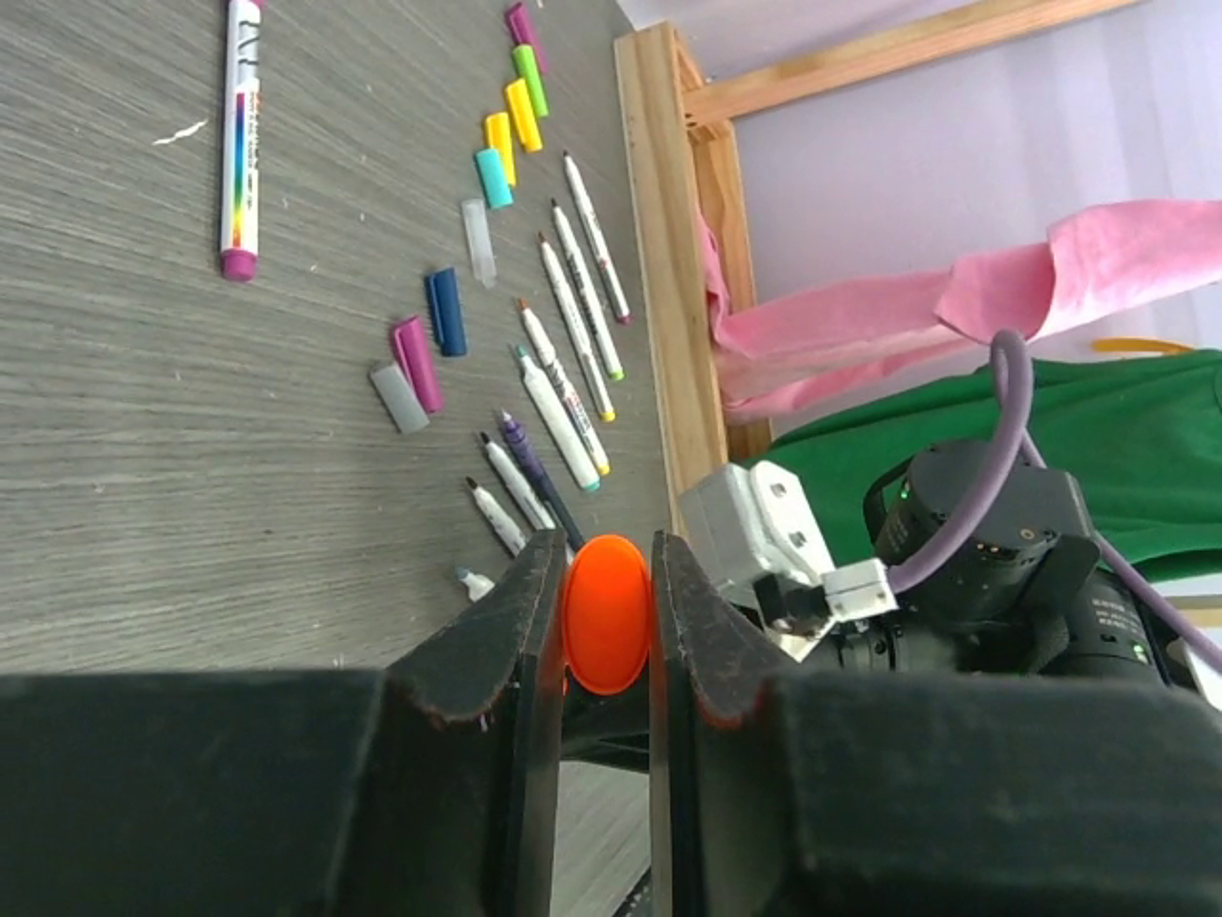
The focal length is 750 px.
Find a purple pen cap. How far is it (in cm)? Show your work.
Position in the image: (409, 339)
Opposite edges: (404, 321), (428, 412)
Span in the image = sqrt((428 - 404)^2 + (412 - 321)^2) = 94 px
Real span: about 4.0 cm
Depth = focal length * real span / span in the image = 750 * 4.0 / 94 = 31.9 cm
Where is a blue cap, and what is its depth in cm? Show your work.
Position in the image: (440, 285)
Opposite edges: (438, 272), (454, 356)
Span in the image = sqrt((454 - 438)^2 + (356 - 272)^2) = 86 px
Real span: about 4.0 cm
Depth = focal length * real span / span in the image = 750 * 4.0 / 86 = 34.9 cm
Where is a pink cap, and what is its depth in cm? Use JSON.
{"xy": [524, 33], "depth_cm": 46.5}
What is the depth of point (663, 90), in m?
0.63
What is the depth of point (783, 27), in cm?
78.2
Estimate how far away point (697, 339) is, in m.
0.62
